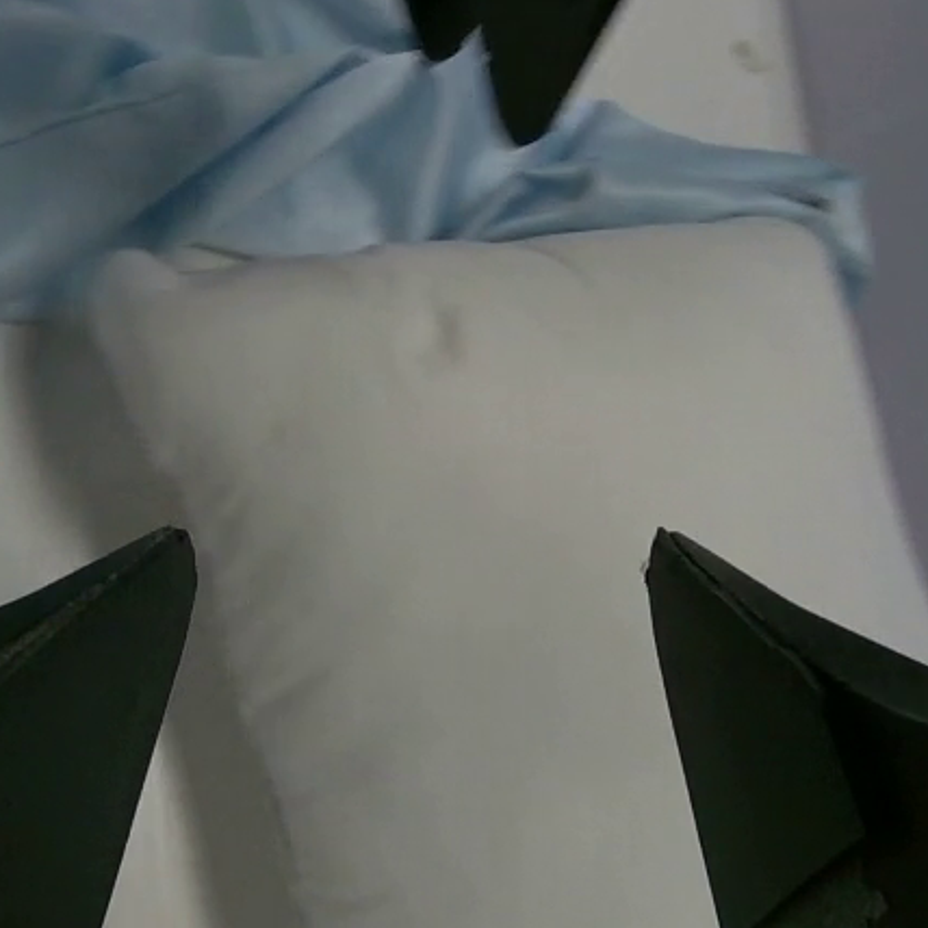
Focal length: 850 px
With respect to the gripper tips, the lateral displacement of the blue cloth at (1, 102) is 19.0 centimetres left.
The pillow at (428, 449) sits 16.2 centimetres from the gripper's fingertips.
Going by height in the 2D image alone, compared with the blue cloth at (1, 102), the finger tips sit lower.
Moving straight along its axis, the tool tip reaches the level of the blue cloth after 26.1 centimetres.
